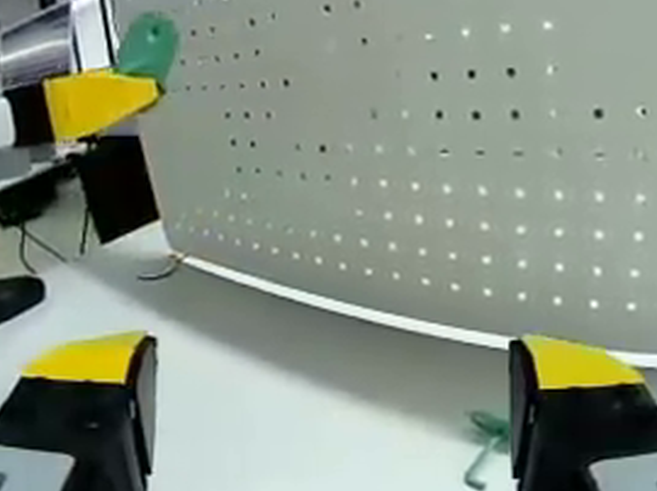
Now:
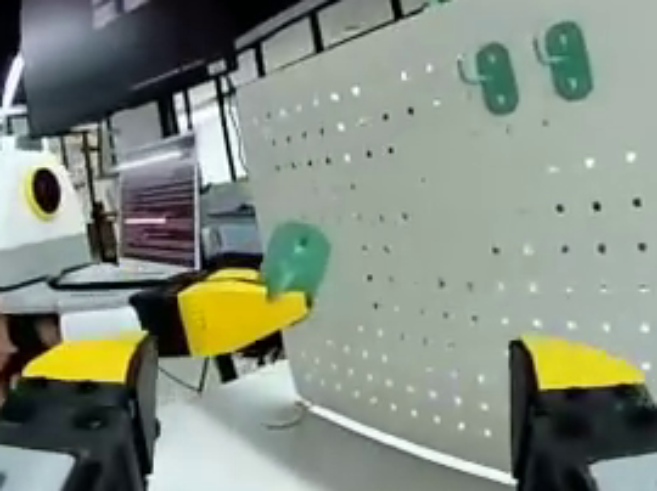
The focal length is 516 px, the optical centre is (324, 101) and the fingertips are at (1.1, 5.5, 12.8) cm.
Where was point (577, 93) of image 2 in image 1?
out of view
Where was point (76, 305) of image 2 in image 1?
out of view
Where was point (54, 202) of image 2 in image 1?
out of view
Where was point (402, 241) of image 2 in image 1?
[260, 99]
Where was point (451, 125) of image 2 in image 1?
out of view
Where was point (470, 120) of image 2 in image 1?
out of view
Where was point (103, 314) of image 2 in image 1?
out of view
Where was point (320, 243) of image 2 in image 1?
[170, 31]
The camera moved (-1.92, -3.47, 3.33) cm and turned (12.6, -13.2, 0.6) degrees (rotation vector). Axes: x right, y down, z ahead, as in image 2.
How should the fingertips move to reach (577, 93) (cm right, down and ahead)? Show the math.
Match in image 1: out of view, so can't triangulate
Estimated depth ≈ 26.8 cm
Right of the camera ≈ 14.4 cm
Down from the camera ≈ -0.4 cm
From the fingertips = (right, down, depth) - fingertips = (14.4, -0.4, 26.8) - (1.1, 5.5, 12.8) = (13.3, -5.9, 14.0) cm
Is that point where the fingertips would close? no
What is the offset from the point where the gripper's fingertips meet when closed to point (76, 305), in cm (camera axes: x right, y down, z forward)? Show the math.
Match in image 1: out of view, so can't triangulate
Estimated depth ≈ 17.4 cm
Right of the camera ≈ -9.7 cm
Down from the camera ≈ 8.0 cm
From the fingertips = (right, down, depth) - fingertips = (-9.7, 8.0, 17.4) - (1.1, 5.5, 12.8) = (-10.8, 2.5, 4.6) cm
Is that point where the fingertips would close? no
